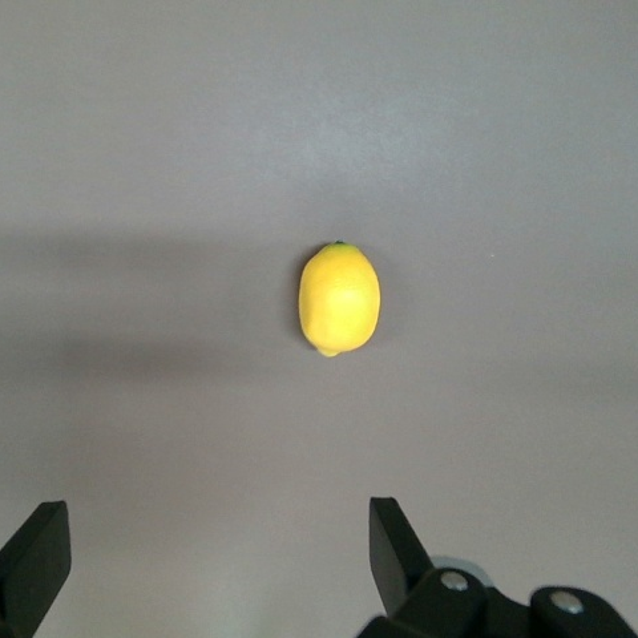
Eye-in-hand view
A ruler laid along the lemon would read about 3 inches.
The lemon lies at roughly 15 inches from the camera.
